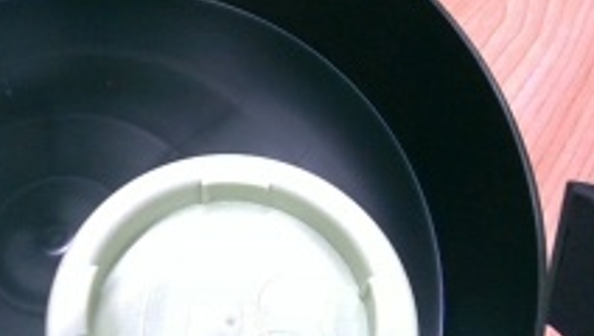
Query: Who's farther from the camera here, the black pan at pixel <469, 130> or the pale green lid at pixel <233, 329>?
Result: black pan
Query: Can you tell how far the spot at <418, 99> is from the camera (inches)? Leave out the unit.
Result: 8.9
Query: So how far away from us is the spot at <161, 203> in this picture (inches)? Leave out the unit.
Result: 5.7
Query: Can you measure the pale green lid at pixel <233, 329> to the spot at <161, 203> (inches)? Leave out the unit.
Result: 1.3
